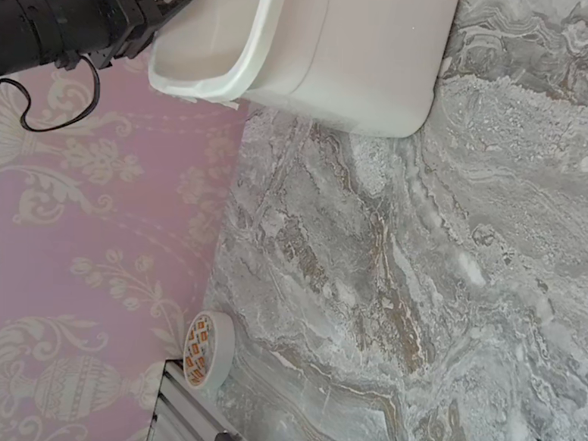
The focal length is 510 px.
Range to the tape roll near column 208, row 348? Answer in a sentence. -> The camera is 678 mm from the tape roll near column 208, row 348.
Range to the surface at column 439, row 60? Answer in a sentence. -> The camera is 433 mm from the surface at column 439, row 60.
Range to the surface at column 414, row 130? Answer in a sentence. -> The camera is 449 mm from the surface at column 414, row 130.
Range to the surface at column 154, row 153? Answer in a sentence. -> The camera is 788 mm from the surface at column 154, row 153.
Range to the surface at column 586, row 25? Answer in a sentence. -> The camera is 321 mm from the surface at column 586, row 25.
Range to the surface at column 329, row 326? Answer in a sentence. -> The camera is 513 mm from the surface at column 329, row 326.
Distance of the surface at column 426, row 92 from the lens? Answer in a sentence. -> The depth is 433 mm.
